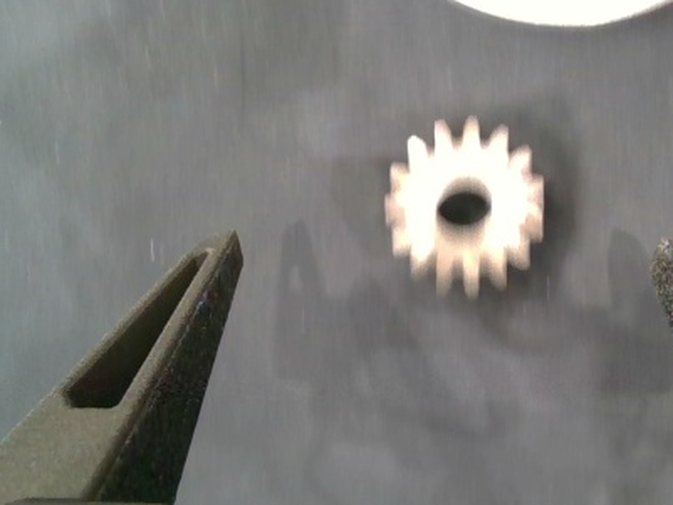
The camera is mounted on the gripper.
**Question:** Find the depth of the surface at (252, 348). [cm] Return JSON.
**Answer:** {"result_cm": 18.7}

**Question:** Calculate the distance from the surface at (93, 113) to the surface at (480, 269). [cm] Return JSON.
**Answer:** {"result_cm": 13.2}

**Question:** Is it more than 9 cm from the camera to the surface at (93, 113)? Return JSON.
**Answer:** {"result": true}

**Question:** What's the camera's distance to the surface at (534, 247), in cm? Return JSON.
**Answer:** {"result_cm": 16.6}

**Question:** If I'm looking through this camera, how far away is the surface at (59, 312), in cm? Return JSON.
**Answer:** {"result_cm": 19.6}

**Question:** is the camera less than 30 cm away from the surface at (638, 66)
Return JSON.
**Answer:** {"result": true}

